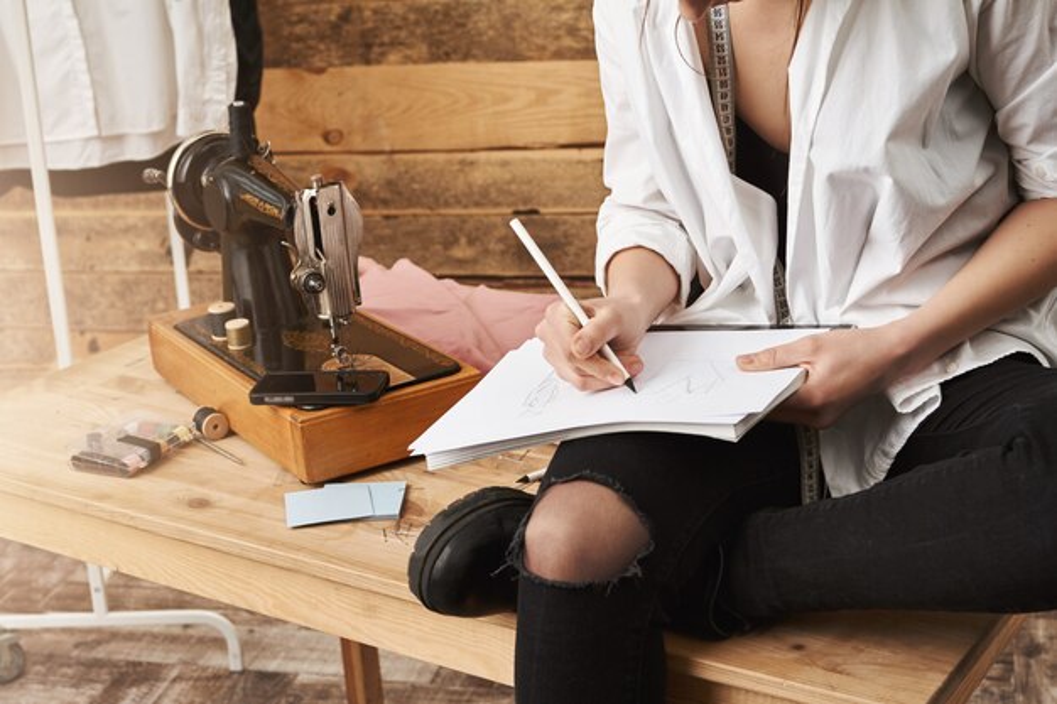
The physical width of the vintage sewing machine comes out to 0.18 m.
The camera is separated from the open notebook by 1.49 m.
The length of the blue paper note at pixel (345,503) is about 0.09 m.
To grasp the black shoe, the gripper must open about 0.10 m.
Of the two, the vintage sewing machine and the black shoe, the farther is the vintage sewing machine.
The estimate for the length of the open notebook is 0.28 m.
